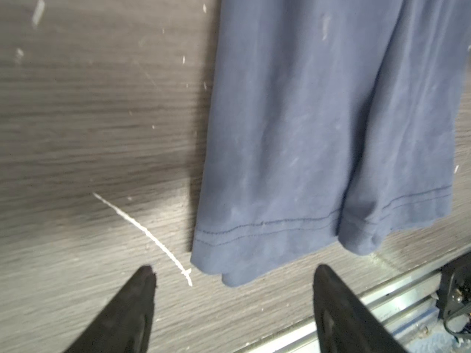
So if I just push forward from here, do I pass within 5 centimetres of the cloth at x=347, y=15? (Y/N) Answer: N
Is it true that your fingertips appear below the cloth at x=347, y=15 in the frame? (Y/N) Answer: Y
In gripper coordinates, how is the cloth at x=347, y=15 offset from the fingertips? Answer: right 7.3 centimetres, up 8.4 centimetres, forward 10.2 centimetres
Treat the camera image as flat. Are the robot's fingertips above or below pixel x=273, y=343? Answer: above
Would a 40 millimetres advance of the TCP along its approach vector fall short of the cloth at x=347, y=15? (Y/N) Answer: Y
